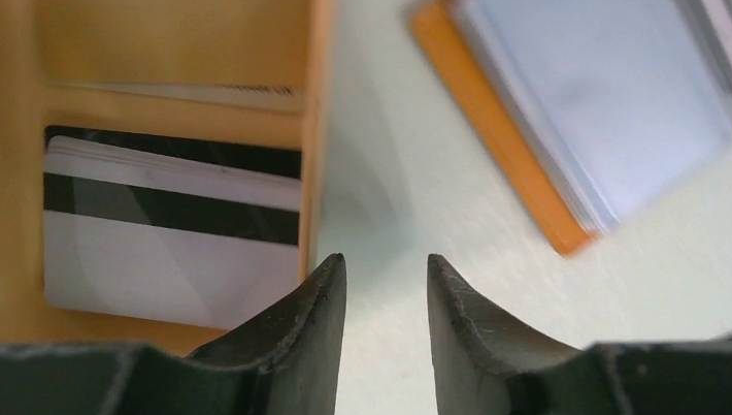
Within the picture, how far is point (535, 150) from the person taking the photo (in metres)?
0.153

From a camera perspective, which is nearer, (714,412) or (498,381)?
(714,412)

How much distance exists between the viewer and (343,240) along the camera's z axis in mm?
168

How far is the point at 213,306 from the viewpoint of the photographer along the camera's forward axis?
6.68 inches

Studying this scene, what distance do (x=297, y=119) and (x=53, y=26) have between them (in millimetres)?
82

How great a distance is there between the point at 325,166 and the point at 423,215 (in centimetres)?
4.1

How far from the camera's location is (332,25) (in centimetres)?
14.9

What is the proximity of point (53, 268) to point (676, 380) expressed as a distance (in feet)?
0.637

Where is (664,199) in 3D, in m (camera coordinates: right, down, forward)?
(0.117, -0.003, 0.166)

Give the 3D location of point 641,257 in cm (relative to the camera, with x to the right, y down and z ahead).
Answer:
(11.1, 2.0, 17.1)

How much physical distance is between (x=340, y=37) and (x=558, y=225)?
0.103m

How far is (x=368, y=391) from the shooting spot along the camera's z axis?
0.184 meters

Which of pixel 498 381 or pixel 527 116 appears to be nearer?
pixel 498 381

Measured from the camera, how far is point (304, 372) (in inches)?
3.05

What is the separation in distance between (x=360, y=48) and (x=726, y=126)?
0.131 metres

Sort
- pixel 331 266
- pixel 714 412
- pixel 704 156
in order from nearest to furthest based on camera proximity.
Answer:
1. pixel 714 412
2. pixel 331 266
3. pixel 704 156

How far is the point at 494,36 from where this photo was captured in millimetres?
141

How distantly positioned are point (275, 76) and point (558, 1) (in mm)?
95

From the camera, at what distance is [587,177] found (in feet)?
0.503

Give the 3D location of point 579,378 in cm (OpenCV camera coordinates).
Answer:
(1.8, 1.5, 3.6)

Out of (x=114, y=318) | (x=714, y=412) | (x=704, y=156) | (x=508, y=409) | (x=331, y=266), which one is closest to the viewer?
(x=714, y=412)

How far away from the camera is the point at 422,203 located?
0.541ft

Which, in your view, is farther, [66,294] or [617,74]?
[66,294]
